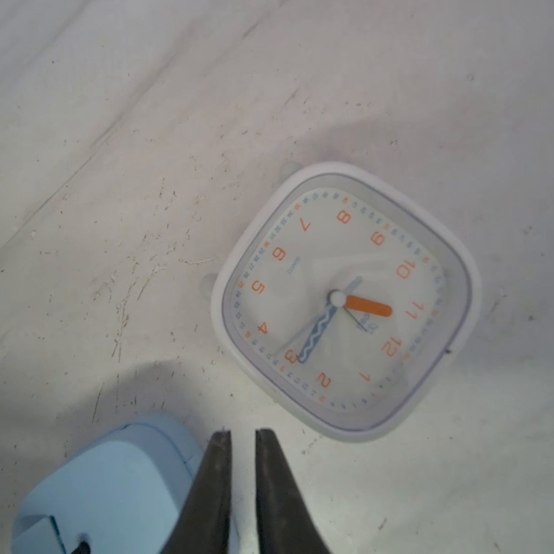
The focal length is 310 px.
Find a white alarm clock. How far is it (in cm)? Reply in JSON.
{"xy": [345, 293], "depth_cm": 12.9}
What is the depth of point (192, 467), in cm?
16.5
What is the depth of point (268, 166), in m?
0.18
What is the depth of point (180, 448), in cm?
16.9
